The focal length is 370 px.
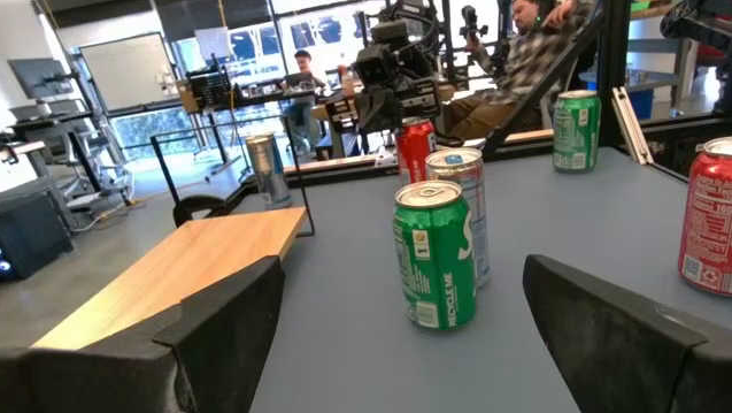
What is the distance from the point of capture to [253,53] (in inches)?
145.25

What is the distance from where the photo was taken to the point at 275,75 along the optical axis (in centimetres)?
373.3

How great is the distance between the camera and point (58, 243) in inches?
114.09

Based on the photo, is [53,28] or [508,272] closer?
[508,272]

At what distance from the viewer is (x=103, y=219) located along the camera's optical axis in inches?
137.10

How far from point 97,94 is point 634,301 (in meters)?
4.887

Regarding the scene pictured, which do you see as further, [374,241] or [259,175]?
[259,175]

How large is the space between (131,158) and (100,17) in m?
1.429

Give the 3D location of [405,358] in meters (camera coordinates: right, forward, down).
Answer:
(0.033, 0.308, 0.126)

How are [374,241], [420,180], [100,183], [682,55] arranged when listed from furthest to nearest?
[100,183], [682,55], [420,180], [374,241]

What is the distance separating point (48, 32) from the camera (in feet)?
12.284

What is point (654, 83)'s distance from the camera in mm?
2972

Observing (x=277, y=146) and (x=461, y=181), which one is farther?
(x=277, y=146)

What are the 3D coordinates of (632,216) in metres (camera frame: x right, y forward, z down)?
(0.329, 0.453, 0.013)

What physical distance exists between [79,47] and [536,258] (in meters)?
4.902

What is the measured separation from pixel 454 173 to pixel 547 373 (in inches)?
6.78

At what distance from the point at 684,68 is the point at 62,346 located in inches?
157.70

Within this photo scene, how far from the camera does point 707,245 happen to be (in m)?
0.295

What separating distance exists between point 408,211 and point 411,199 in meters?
0.010

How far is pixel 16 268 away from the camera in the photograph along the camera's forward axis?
2558 mm

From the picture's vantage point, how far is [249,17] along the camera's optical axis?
12.054ft

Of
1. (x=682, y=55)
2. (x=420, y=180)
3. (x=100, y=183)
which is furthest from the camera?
(x=100, y=183)

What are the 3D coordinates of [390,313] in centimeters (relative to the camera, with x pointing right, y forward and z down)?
(2.4, 36.6, 10.5)
